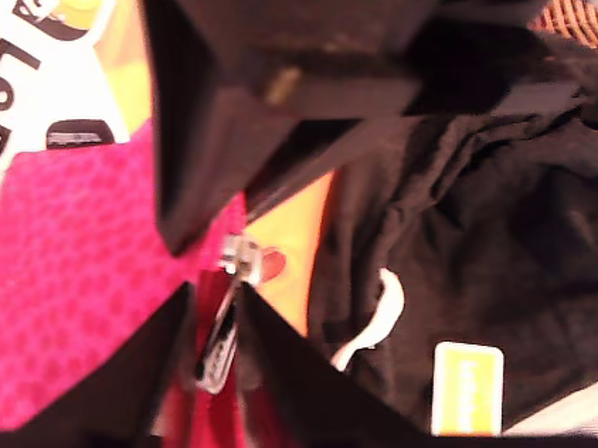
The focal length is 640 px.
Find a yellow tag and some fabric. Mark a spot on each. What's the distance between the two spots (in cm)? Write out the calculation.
Yellow tag: at (468, 370), depth ≈ 37.6 cm
Fabric: at (509, 224), depth ≈ 40.0 cm
Gap in the image plane ≈ 9.0 cm
Depth gap = 40.0 - 37.6 = 2.4 cm
Distance = sqrt(gap in the image plane^2 + depth gap^2) = sqrt(9.0^2 + 2.4^2) = 9.3 cm
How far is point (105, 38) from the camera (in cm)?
28.2
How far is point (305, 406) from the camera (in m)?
0.084
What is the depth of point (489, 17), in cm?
11.2
